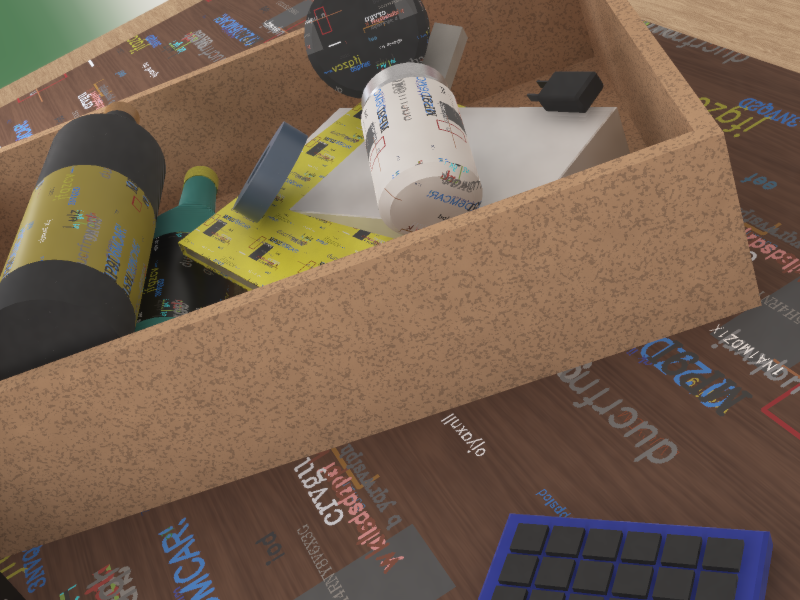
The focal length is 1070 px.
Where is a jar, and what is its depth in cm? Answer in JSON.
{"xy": [417, 148], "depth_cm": 62.9}
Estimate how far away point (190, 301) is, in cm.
73.1
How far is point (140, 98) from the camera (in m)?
0.936
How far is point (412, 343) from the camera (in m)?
0.623
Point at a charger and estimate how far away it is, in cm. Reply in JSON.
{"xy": [568, 91], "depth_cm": 71.0}
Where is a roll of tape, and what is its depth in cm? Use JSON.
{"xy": [270, 172], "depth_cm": 71.1}
